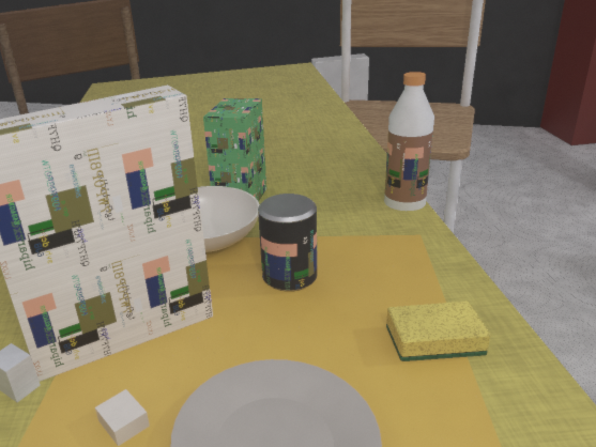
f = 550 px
The 3D distance between the box located at (94, 222) and the block located at (122, 417) comes to 19.3cm.
The camera sees the plate located at (275, 431) at a depth of 52.1cm.
The camera depth at the box located at (94, 222) is 53.9cm.
The estimated depth of the block located at (122, 417) from the camera is 51.2cm.
The picture puts point (425, 433) at a depth of 52.7cm.
The Euclidean distance from point (198, 92) to the plate located at (275, 431) measures 124.0cm.
Relative to the camera, point (198, 92) sits at a depth of 158.3cm.
Depth comparison of point (269, 277) and point (419, 152): the farther is point (419, 152).
